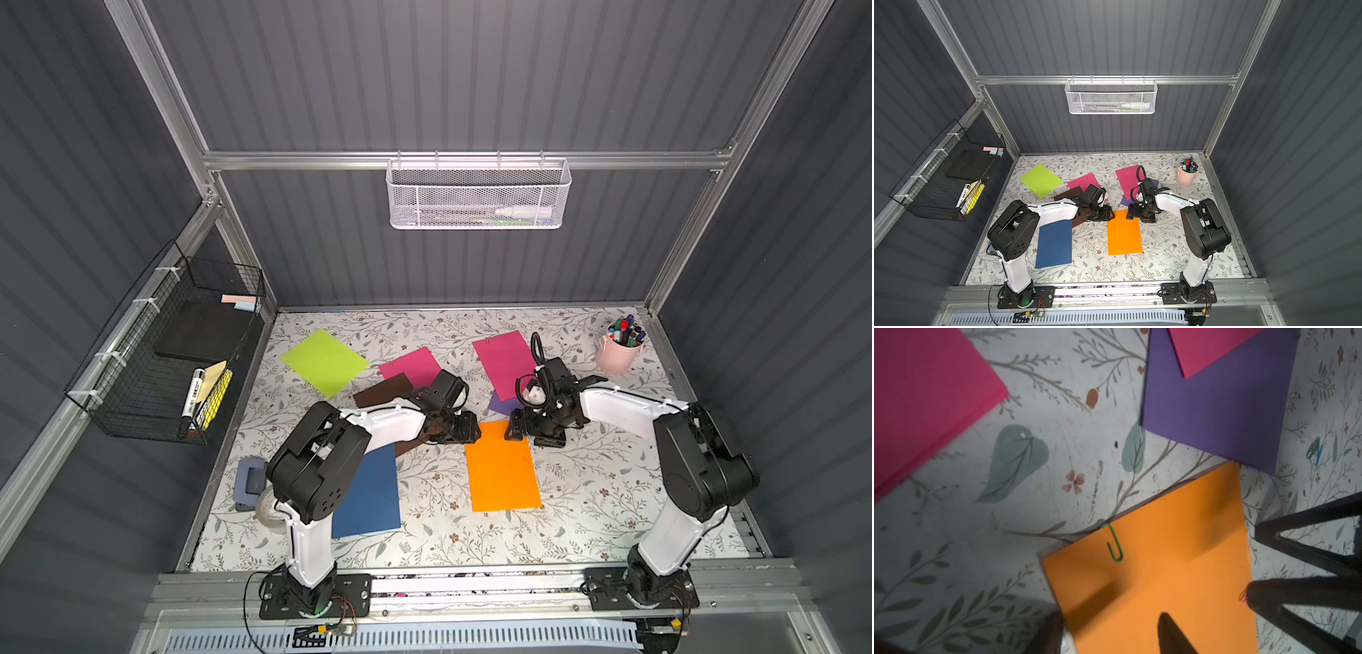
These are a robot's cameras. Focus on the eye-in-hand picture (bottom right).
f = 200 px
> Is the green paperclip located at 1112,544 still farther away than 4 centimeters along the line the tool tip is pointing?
No.
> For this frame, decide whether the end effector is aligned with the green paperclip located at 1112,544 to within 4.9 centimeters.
Yes.
